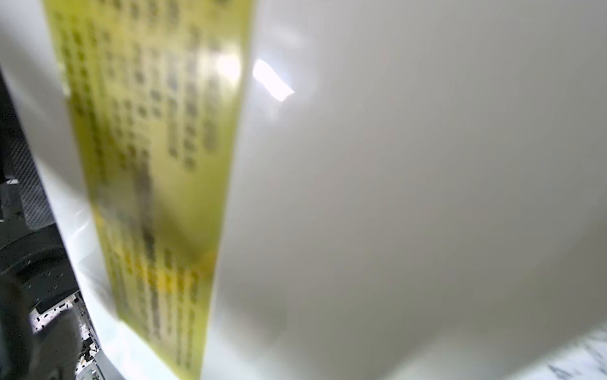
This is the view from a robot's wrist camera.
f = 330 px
The camera's distance to point [592, 364] comes out to 0.123 m.
In this image, the depth of point [415, 345] is roughly 0.068 m.
The camera's distance to point [53, 312] comes out to 0.238 m.
Looking through the camera, point [62, 335] is about 0.079 m away.
Of point [600, 45] and point [397, 330], the one in front from the camera's view is point [600, 45].
Point [397, 330] and point [415, 345] sit about 0.004 m from each other.
Point [409, 345] is at a depth of 0.068 m.
